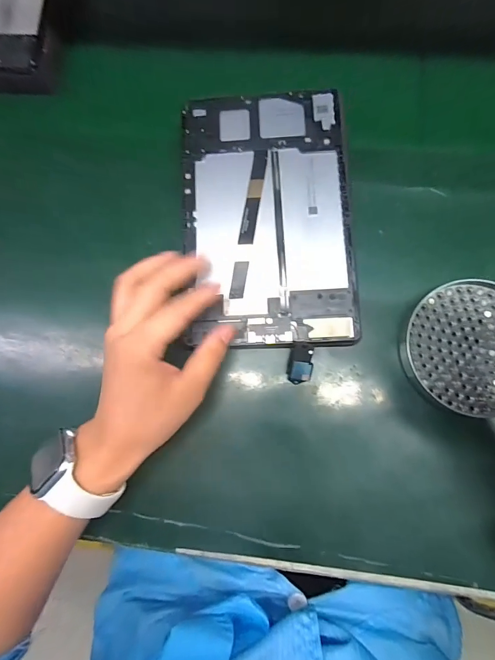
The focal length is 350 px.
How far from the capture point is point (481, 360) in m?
0.302

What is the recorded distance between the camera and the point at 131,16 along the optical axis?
465 millimetres

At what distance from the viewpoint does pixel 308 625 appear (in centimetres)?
32.9

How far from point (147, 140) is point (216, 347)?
29.2 centimetres

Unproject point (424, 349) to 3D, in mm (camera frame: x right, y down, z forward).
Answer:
(154, 17, 307)

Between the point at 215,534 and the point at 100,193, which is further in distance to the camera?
the point at 100,193

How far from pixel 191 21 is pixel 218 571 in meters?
0.721

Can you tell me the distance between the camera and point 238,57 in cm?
49.9

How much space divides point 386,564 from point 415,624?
17.3 cm

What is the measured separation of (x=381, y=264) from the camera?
0.334 meters

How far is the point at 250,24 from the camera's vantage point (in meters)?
0.516

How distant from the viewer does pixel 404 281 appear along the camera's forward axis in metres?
0.329

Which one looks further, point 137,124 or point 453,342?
point 137,124

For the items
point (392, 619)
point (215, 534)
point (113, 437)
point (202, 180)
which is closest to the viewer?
point (113, 437)

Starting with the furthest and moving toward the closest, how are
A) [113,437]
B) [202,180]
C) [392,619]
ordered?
[392,619] → [202,180] → [113,437]

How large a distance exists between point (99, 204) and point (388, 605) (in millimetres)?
542

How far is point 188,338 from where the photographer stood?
0.305 m

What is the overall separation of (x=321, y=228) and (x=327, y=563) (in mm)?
280

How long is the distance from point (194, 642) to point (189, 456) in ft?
0.545

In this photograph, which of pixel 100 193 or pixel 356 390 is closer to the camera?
pixel 356 390

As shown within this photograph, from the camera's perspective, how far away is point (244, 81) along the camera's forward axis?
48.0cm

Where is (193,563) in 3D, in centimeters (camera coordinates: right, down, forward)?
(-6.2, 26.9, 40.7)

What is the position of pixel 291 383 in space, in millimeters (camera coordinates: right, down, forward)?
(40, 48, 318)
